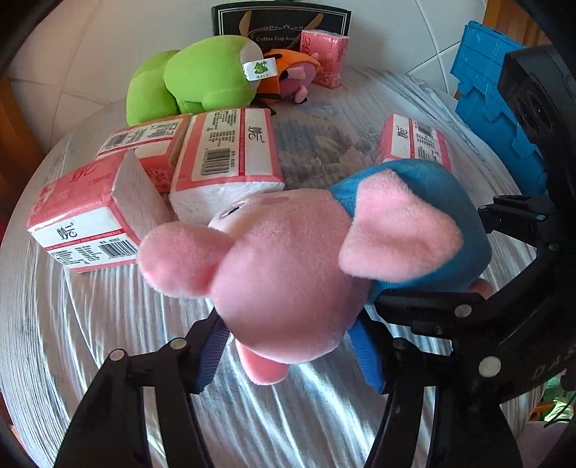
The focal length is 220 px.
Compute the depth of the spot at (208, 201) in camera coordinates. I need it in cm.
14.5 cm
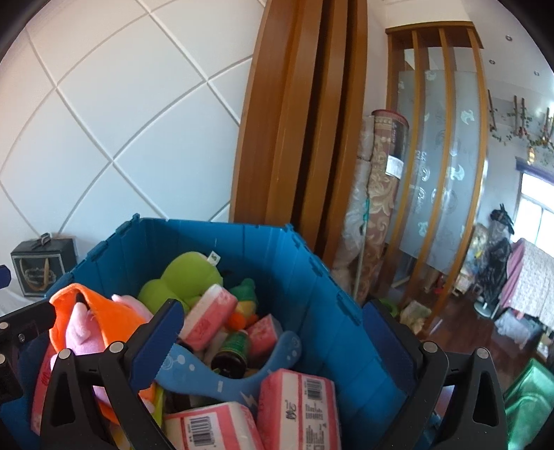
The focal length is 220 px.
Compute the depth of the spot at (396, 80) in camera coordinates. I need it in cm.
98.1 cm
